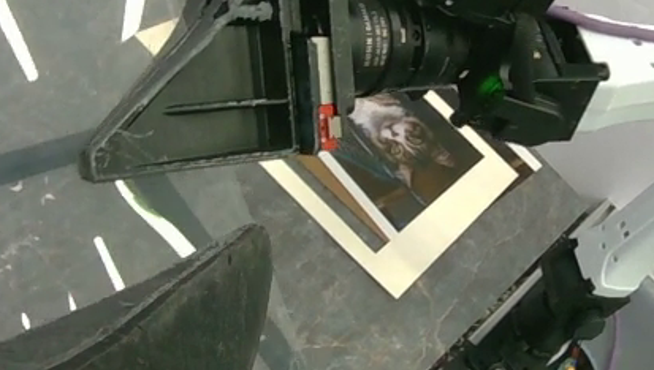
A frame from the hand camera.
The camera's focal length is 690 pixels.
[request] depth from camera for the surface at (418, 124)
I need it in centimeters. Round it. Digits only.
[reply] 89
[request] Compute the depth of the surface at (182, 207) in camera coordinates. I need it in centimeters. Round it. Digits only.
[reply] 69
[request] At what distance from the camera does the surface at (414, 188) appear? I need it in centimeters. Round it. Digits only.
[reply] 82
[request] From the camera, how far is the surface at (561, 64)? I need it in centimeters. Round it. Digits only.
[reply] 37
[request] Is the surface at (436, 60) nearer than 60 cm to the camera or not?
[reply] Yes.
